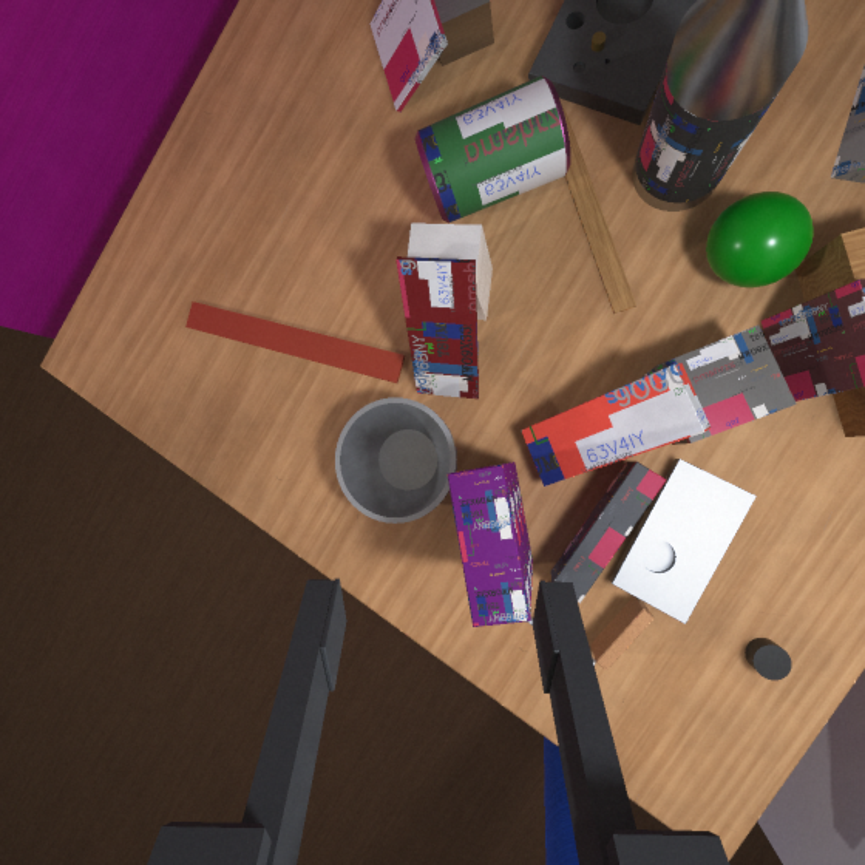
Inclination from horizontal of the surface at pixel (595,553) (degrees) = 0°
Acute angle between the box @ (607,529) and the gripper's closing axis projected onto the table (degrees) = 56°
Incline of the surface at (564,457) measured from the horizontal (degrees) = 28°
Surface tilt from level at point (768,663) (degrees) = 0°
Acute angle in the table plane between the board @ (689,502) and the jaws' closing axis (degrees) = 63°
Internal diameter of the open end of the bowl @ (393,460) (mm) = 93 mm
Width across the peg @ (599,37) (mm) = 11 mm
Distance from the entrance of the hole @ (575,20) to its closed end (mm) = 12 mm
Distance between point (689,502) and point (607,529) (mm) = 74 mm
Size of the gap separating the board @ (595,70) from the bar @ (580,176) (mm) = 8 mm
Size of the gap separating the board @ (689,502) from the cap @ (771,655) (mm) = 50 mm
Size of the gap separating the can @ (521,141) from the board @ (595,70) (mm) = 24 mm
